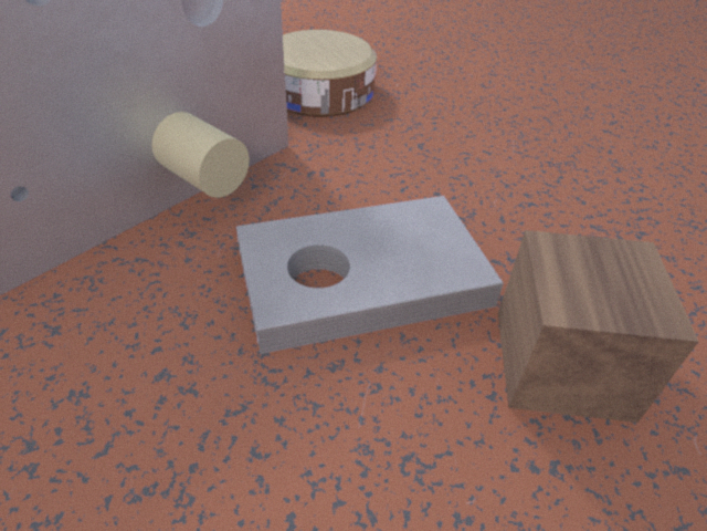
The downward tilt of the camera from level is 43°.
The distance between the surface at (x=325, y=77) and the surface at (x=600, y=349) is 26.3 centimetres.
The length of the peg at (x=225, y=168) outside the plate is 3.9 centimetres.
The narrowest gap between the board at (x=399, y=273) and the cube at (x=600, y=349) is 0.4 centimetres.
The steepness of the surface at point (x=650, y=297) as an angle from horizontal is 0°.
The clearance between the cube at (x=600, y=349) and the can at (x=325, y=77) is 20.5 centimetres.
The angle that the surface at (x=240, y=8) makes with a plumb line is 0°.
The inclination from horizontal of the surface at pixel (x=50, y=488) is 0°.
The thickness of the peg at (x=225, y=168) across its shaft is 3.2 centimetres.
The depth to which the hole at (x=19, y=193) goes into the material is 0.6 centimetres.
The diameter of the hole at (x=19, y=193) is 0.8 centimetres.
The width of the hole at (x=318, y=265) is 3.0 centimetres.
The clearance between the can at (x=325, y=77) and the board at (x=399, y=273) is 12.7 centimetres.
